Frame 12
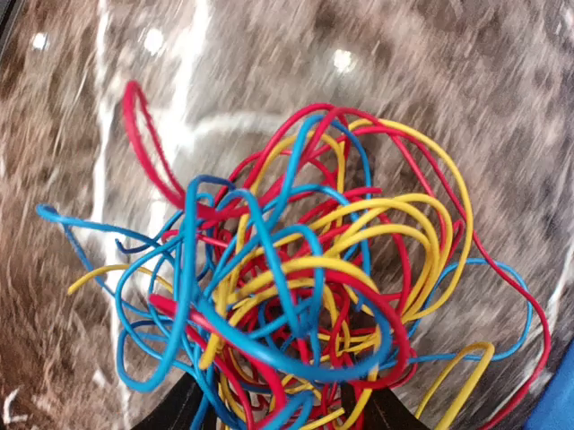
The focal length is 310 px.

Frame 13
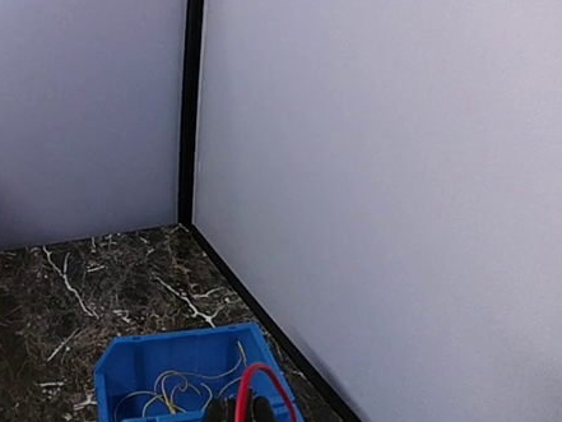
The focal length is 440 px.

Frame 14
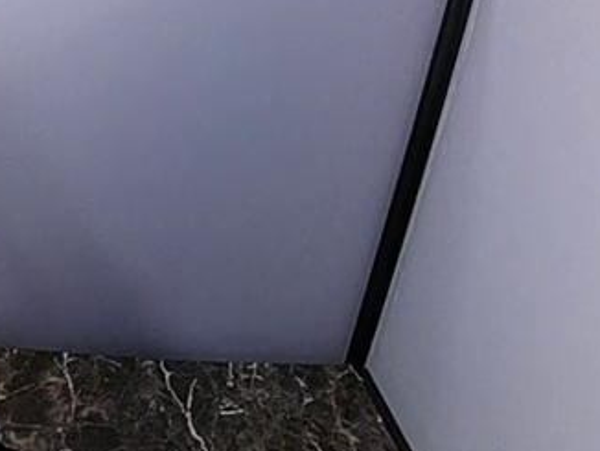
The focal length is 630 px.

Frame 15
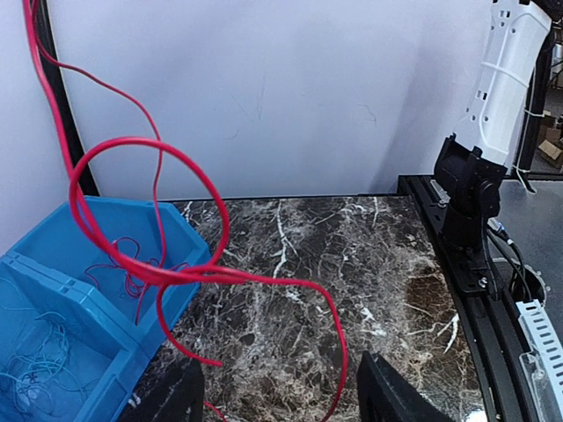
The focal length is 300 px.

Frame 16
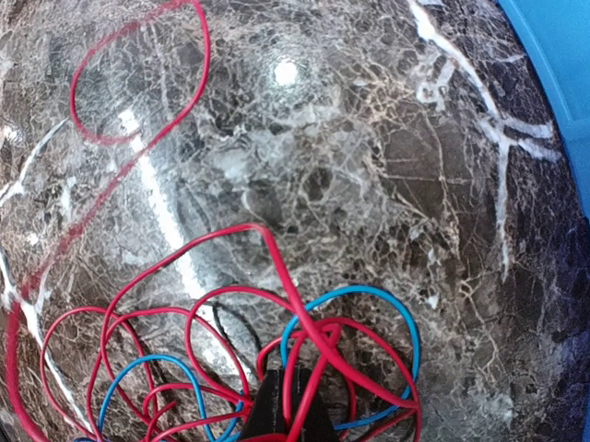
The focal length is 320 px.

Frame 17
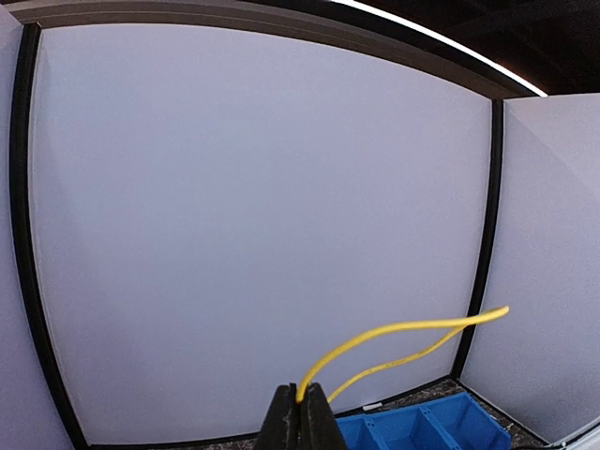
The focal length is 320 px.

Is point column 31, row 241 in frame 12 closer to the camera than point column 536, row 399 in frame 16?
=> No
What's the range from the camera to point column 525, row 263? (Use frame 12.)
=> ~113 millimeters
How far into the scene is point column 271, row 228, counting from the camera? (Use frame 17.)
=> ~646 millimeters
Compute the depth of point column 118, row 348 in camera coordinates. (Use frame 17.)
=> ~573 millimeters
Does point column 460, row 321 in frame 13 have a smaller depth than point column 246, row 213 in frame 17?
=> Yes
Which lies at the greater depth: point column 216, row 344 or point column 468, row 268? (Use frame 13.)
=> Point column 216, row 344
